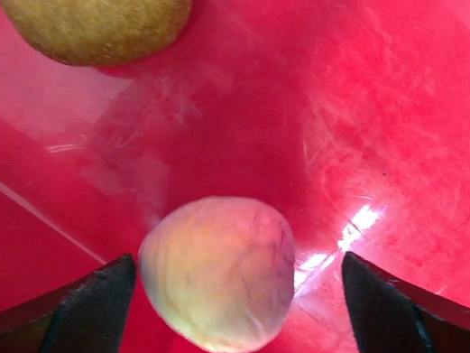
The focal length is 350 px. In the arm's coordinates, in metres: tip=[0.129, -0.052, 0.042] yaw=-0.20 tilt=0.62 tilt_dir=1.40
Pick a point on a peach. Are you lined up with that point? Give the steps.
Peach: at (217, 274)
Spot straight below the gripper: (235, 256)
Offset right in the picture ≈ -0.005 m
Offset up in the picture ≈ 0.002 m
Picture right, in the arm's axes = (cos(yaw), sin(yaw)) = (cos(-0.20), sin(-0.20)) = (0.980, -0.199)
Picture up, in the arm's axes = (-sin(yaw), cos(yaw)) = (0.199, 0.980)
Move = offset right × picture right + offset up × picture up = -0.005 × (0.980, -0.199) + 0.002 × (0.199, 0.980) = (-0.005, 0.003) m
Goal = tip + move = (0.129, -0.052) + (-0.005, 0.003) = (0.124, -0.049) m
Length of the move = √((-0.005)² + 0.003²) = 0.006 m
Lined up (within 0.02 m)? 0.006 < 0.02, so yes
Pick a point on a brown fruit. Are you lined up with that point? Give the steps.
Brown fruit: at (95, 27)
Spot straight below the gripper: (235, 256)
Offset right in the picture ≈ -0.044 m
Offset up in the picture ≈ 0.086 m
Picture right, in the arm's axes = (cos(yaw), sin(yaw)) = (cos(-0.20), sin(-0.20)) = (0.980, -0.199)
Picture up, in the arm's axes = (-sin(yaw), cos(yaw)) = (0.199, 0.980)
Move = offset right × picture right + offset up × picture up = -0.044 × (0.980, -0.199) + 0.086 × (0.199, 0.980) = (-0.026, 0.093) m
Goal = tip + move = (0.129, -0.052) + (-0.026, 0.093) = (0.103, 0.041) m
Length of the move = √((-0.026)² + 0.093²) = 0.097 m
Lined up (within 0.02 m)? 0.097 ≥ 0.02, so no
